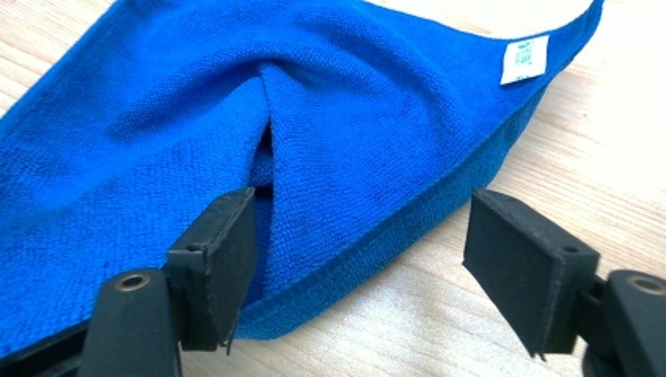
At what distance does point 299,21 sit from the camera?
19.7 cm

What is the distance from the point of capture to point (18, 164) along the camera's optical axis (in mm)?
154

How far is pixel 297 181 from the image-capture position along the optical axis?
137 millimetres

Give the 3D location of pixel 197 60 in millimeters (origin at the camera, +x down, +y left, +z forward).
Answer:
(-64, 68, 171)

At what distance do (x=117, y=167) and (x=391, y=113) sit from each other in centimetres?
13.5

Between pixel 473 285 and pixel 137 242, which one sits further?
pixel 473 285

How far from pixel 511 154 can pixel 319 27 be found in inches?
4.82

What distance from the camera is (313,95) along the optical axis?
0.570 ft

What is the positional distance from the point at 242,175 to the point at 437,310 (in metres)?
0.089

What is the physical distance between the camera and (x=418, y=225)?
0.380ft

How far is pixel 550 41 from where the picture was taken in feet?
0.560

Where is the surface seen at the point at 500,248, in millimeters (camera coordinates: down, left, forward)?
(14, -38, 78)

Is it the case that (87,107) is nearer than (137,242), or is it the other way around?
(137,242)

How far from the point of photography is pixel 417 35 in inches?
7.82

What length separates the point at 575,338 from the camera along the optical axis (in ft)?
0.223

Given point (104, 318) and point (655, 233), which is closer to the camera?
point (104, 318)

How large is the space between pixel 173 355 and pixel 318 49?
0.164 metres

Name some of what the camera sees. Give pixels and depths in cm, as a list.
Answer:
- folded cloth hem [377,236]: 10.1 cm
